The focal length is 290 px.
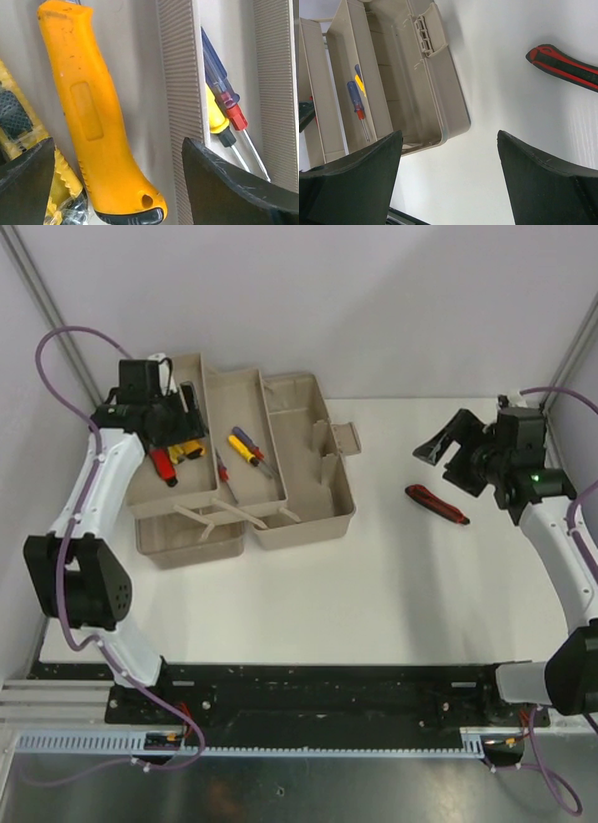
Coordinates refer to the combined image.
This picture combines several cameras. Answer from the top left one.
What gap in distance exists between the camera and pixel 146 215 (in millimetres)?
155

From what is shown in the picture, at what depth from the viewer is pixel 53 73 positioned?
5.78 inches

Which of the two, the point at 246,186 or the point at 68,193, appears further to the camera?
the point at 68,193

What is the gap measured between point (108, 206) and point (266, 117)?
183 millimetres

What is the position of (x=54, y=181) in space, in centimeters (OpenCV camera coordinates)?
(-5.1, 3.6, 15.3)

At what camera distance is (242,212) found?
77 millimetres

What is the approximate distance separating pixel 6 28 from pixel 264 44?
0.214 metres

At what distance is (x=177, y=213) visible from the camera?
0.605 feet

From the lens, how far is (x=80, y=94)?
145mm

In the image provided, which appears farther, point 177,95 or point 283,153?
point 283,153

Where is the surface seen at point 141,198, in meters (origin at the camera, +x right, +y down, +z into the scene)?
(-0.005, 0.045, 0.156)

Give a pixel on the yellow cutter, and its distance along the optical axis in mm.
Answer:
[93, 115], 148 mm

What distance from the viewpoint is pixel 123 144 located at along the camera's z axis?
0.502ft

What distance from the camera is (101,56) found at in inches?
5.97

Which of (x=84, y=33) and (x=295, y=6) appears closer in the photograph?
(x=84, y=33)

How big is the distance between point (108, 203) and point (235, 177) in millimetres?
81

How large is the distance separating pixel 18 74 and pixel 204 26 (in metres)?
0.164

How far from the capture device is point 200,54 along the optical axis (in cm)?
14.0
